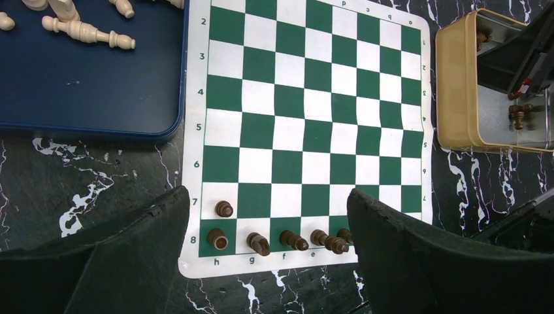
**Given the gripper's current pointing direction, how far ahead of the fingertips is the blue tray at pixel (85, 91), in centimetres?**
12.2

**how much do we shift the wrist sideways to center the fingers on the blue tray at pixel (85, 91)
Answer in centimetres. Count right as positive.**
-16.3

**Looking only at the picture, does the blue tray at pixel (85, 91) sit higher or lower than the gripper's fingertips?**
higher

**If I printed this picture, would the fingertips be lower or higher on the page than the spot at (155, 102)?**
lower

